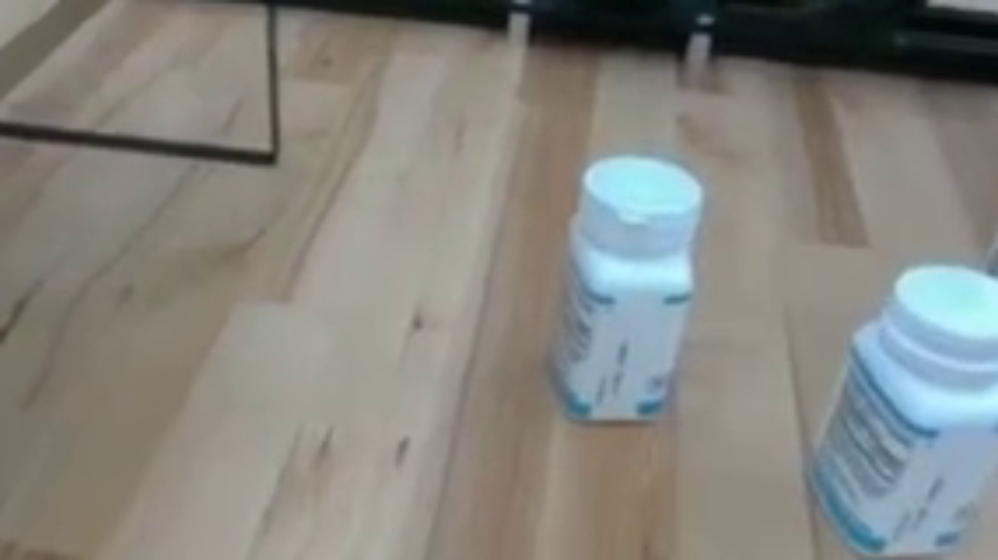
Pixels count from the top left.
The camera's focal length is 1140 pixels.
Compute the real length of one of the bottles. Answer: 0.091 metres
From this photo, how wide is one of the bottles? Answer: 0.042 metres
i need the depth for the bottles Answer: 0.372 metres
